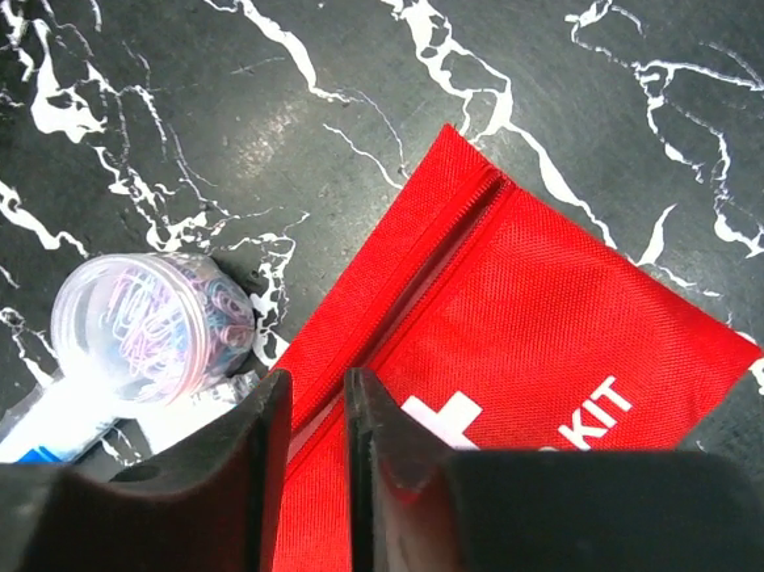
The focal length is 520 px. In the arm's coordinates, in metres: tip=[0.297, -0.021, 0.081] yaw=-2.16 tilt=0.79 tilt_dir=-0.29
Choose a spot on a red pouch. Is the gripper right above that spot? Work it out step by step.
Red pouch: at (508, 328)
Going straight down, the gripper lands at: (364, 341)
Error right in the picture ≈ 0.055 m
Error up in the picture ≈ 0.008 m
Picture right, in the arm's axes = (cos(yaw), sin(yaw)) = (cos(-2.16), sin(-2.16)) = (-0.556, -0.831)
Picture up, in the arm's axes = (-sin(yaw), cos(yaw)) = (0.831, -0.556)
Move = error right * picture right + error up * picture up = 0.055 * (-0.556, -0.831) + 0.008 * (0.831, -0.556) = (-0.024, -0.050) m
New position = tip + move = (0.297, -0.021) + (-0.024, -0.050) = (0.273, -0.071) m
Distance to move = sqrt((-0.024)^2 + (-0.050)^2) = 0.055 m
Lined up (within 0.02 m)? 0.055 >= 0.02, so no
